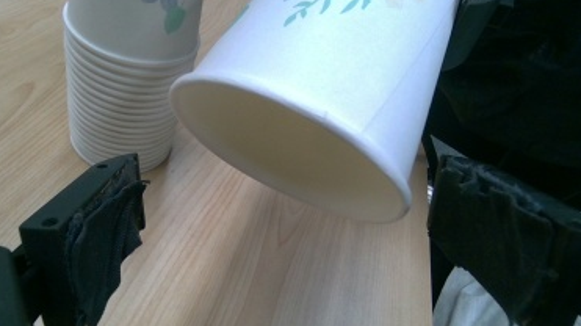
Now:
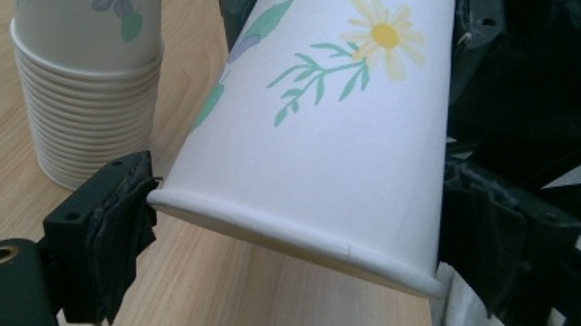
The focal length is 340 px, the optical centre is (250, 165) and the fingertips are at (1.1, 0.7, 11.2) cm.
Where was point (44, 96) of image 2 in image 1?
[85, 76]
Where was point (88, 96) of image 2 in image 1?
[125, 80]
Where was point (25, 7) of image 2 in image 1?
out of view
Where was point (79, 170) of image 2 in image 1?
[106, 149]
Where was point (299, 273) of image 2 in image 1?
[307, 272]
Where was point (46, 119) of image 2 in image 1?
[83, 99]
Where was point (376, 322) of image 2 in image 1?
out of view
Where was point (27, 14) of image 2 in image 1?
[81, 0]
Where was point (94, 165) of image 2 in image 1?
[121, 147]
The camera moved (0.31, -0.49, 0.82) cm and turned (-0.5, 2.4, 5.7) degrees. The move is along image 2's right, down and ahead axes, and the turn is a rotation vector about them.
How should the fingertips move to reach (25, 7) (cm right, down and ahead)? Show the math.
Match in image 1: out of view, so can't triangulate
Depth by eye ≈ 14.0 cm
Right of the camera ≈ -9.4 cm
Down from the camera ≈ -6.6 cm
From the fingertips = (right, down, depth) - fingertips = (-9.4, -6.6, 14.0) - (1.1, 0.7, 11.2) = (-10.5, -7.3, 2.8) cm
Between the fingers? no
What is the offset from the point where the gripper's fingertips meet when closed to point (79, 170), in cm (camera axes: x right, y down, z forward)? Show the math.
Match in image 1: (106, 149)
Lens distortion: small
Corrected for the turn = (106, 149) rotated by (0.5, -2.4, -5.7) degrees = (88, 161)
Parallax in x = 88 - 79 = 9 px, too small to triangulate
Depth by eye ≈ 20.5 cm
Right of the camera = (x - centre x) × depth / focal length = (79 - 250) × 20.5 / 340 = -10.3 cm
Down from the camera = (y - centre y) × depth / focal length = (170 - 165) × 20.5 / 340 = 0.3 cm
From the fingertips = (right, down, depth) - fingertips = (-10.3, 0.3, 20.5) - (1.1, 0.7, 11.2) = (-11.4, -0.4, 9.3) cm
Between the fingers? no
